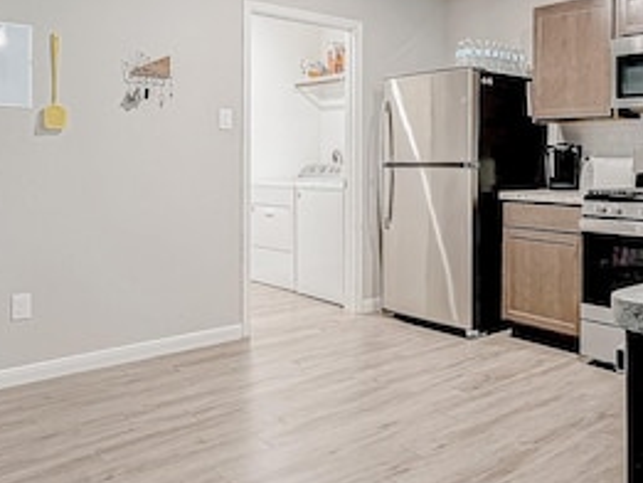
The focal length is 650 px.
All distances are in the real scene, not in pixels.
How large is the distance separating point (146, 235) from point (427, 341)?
1.76 meters

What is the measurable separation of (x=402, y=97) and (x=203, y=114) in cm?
136

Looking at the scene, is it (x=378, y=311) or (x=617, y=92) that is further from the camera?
(x=378, y=311)

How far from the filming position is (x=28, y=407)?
3.28 metres

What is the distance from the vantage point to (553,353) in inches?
145

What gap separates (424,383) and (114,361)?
66.6 inches

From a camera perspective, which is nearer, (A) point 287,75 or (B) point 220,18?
(B) point 220,18

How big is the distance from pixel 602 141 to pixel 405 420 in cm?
233

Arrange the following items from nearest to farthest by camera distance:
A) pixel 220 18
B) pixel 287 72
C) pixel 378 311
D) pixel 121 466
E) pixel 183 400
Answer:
1. pixel 121 466
2. pixel 183 400
3. pixel 220 18
4. pixel 378 311
5. pixel 287 72

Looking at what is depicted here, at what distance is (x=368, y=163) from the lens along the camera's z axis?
4723 mm

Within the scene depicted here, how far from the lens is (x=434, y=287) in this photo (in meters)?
4.28

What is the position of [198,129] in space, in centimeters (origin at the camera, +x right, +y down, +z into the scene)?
(-70, -68, 393)

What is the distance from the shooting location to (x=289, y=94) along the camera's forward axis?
6197 millimetres

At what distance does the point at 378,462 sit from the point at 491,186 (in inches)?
82.6

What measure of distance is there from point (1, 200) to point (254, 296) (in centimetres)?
239

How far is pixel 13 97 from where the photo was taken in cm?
340

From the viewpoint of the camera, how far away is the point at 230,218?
13.5 feet

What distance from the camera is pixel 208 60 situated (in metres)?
3.90

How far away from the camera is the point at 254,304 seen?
5205 mm

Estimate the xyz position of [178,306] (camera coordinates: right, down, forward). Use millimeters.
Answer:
(-784, 343, 4003)

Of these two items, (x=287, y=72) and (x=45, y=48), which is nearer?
(x=45, y=48)

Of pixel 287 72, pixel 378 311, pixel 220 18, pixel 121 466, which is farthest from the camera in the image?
pixel 287 72

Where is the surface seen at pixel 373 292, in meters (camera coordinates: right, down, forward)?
(0.41, 0.35, 4.87)
